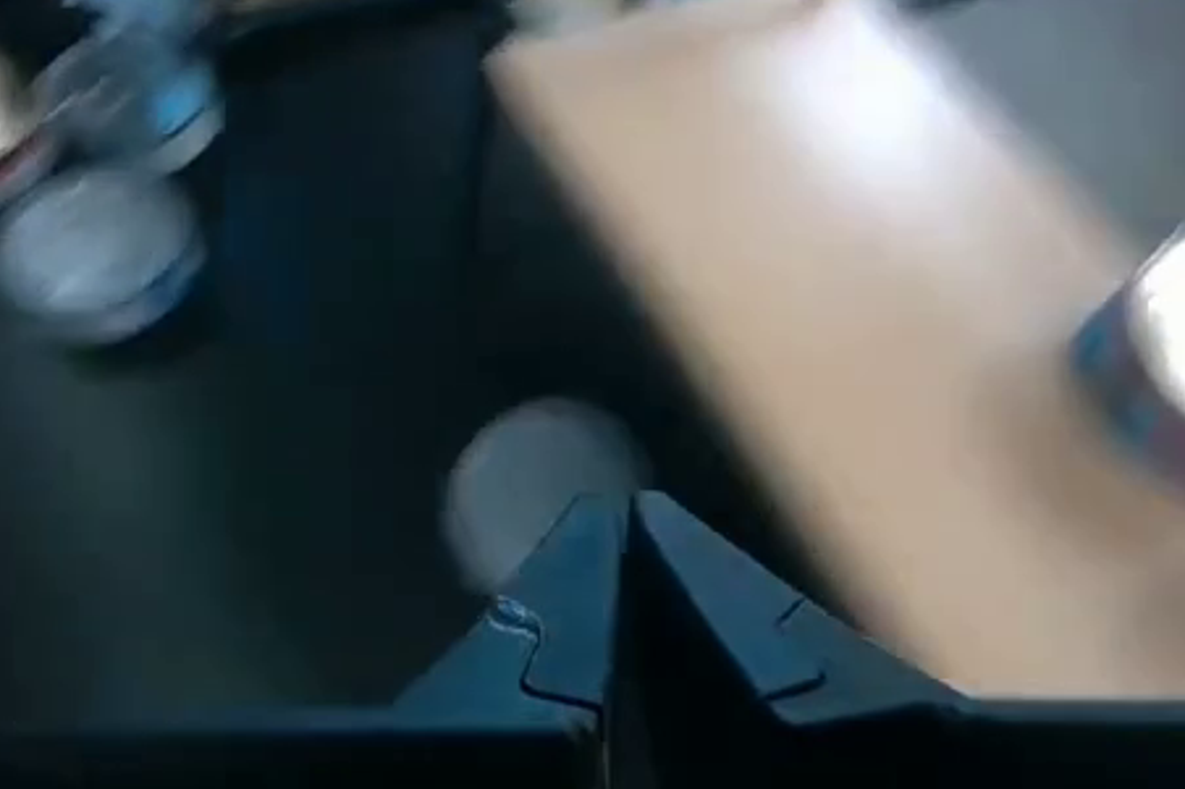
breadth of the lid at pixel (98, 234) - 0.096 m
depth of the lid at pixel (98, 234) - 0.432 m
